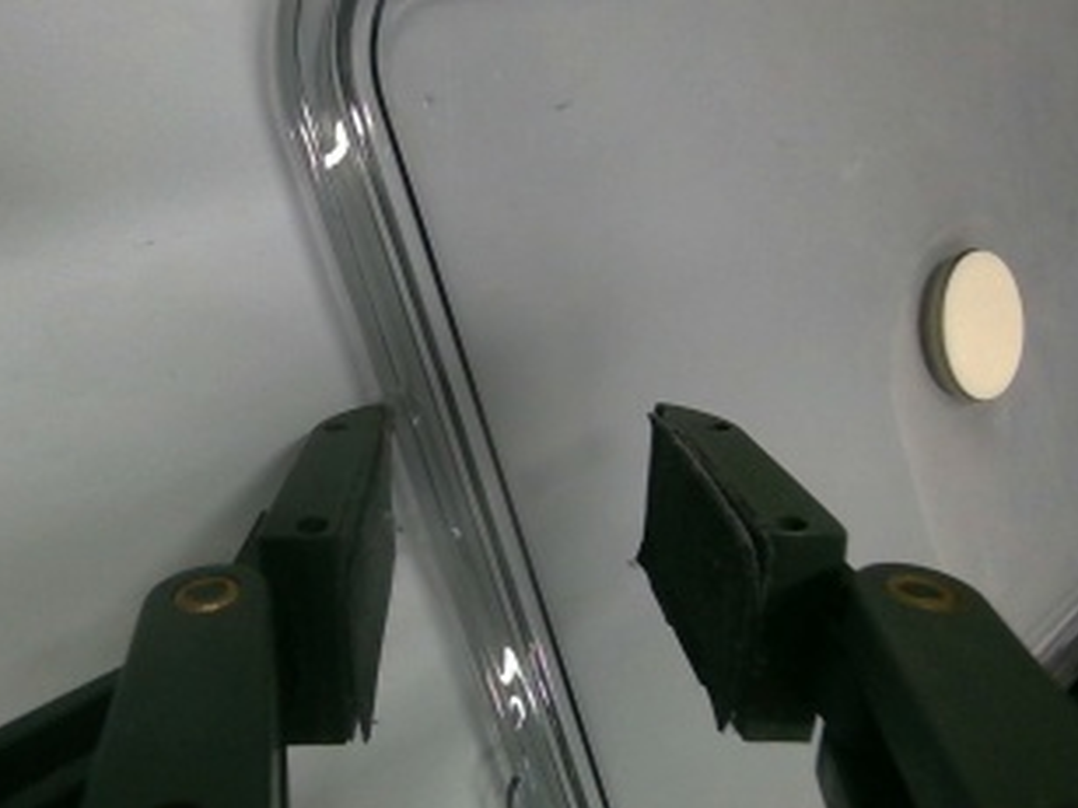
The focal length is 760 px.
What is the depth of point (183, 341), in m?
0.095
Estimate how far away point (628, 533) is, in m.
0.132
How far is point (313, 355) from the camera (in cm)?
10.3
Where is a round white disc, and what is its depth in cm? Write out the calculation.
Pixel: (974, 320)
Edge pixels: (976, 253), (976, 397)
Span in the image = 397 − 253 = 144 px
Real span ≈ 3.4 cm
Depth = focal length × real span ÷ span in the image = 760 × 3.4 ÷ 144 = 17.9 cm
